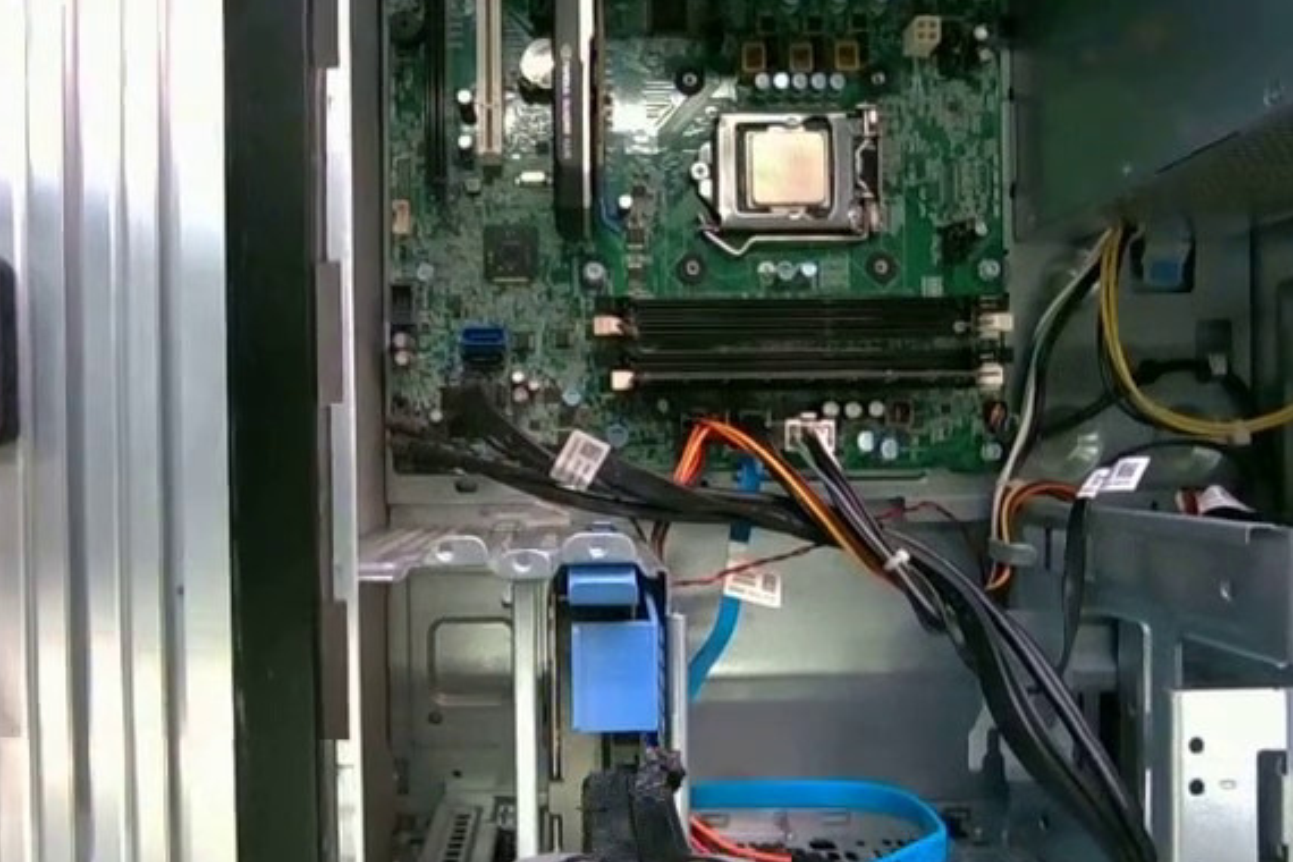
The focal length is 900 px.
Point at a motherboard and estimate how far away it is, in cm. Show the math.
Pixel: (697, 132)
Edges: (391, 189), (1003, 189)
Size in the image = 1003 - 391 = 612 px
Real size ≈ 24.2 cm
Depth = focal length * real size / size in the image = 900 * 24.2 / 612 = 35.6 cm
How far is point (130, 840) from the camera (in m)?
0.375
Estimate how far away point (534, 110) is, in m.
0.349
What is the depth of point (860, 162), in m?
0.350
